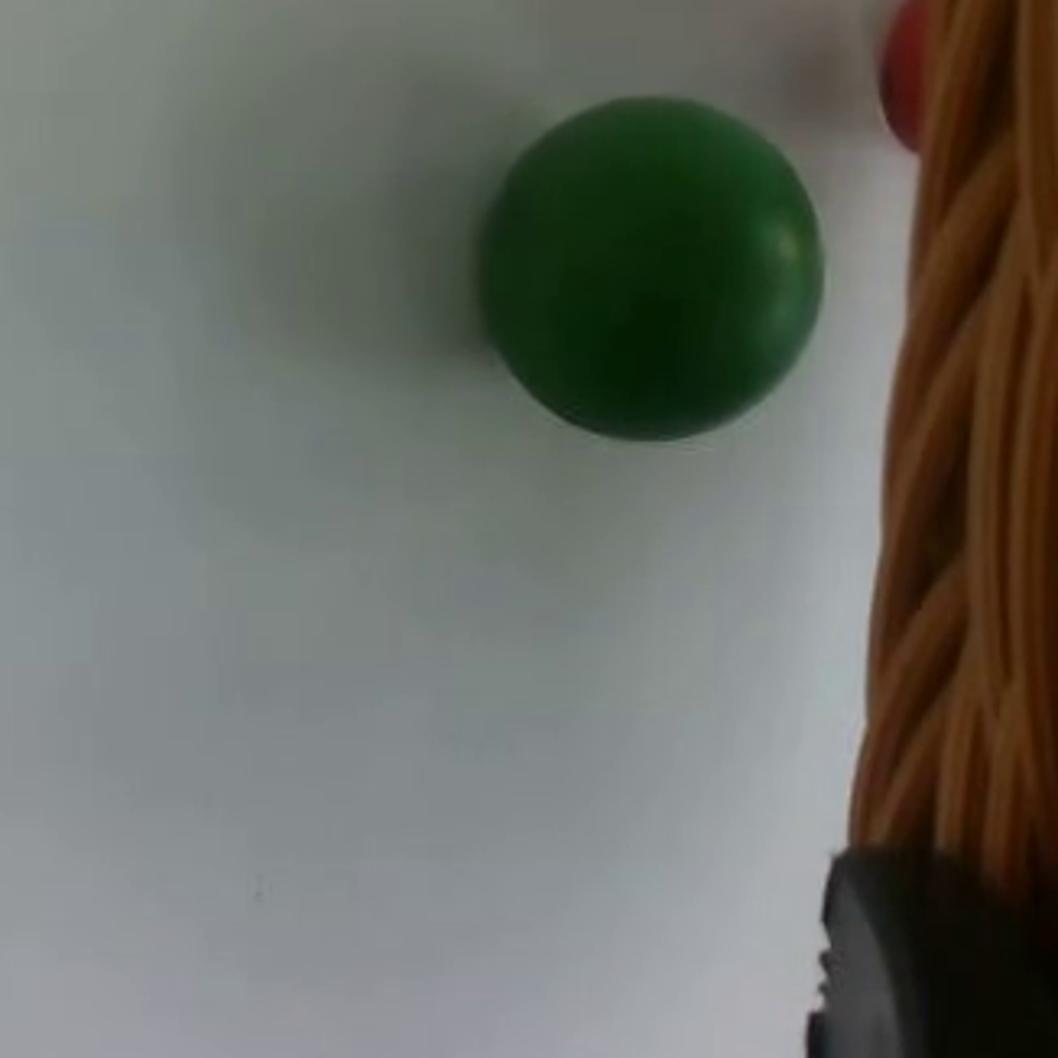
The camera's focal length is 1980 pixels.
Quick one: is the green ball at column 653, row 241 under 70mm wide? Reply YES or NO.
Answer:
YES
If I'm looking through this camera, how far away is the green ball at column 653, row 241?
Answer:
Approx. 253mm
